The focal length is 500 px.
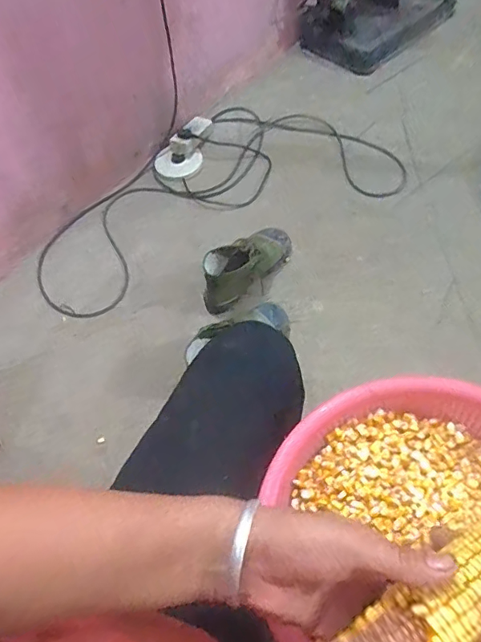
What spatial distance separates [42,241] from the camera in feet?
3.786

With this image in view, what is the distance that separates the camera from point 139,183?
1293 mm

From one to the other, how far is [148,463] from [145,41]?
113.9 centimetres

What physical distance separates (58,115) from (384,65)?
985 millimetres

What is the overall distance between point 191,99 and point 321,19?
0.484 m

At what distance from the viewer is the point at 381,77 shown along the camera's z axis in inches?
58.25

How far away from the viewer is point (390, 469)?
443mm

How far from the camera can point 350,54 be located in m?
1.492

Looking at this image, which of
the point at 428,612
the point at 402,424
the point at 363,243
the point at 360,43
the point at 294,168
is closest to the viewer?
the point at 428,612

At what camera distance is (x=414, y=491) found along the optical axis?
42.7 cm

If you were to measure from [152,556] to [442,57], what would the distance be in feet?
5.424

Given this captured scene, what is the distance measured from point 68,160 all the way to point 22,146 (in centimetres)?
13.0

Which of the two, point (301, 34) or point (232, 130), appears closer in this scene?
point (232, 130)

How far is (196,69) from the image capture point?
1388 mm

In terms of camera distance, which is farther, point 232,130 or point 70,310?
point 232,130

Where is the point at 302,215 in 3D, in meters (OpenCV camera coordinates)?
(0.147, -0.249, 1.171)

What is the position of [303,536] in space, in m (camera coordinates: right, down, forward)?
(0.037, 0.125, 0.289)

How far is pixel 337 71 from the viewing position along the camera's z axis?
1.490 m

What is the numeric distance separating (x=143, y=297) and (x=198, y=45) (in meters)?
0.761

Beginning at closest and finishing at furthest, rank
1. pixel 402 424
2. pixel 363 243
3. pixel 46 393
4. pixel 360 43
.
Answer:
1. pixel 402 424
2. pixel 46 393
3. pixel 363 243
4. pixel 360 43

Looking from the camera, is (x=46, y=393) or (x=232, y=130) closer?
(x=46, y=393)

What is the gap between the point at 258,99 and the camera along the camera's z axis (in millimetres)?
1434

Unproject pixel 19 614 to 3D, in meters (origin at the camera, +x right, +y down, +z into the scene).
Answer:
(-0.123, 0.163, 0.276)
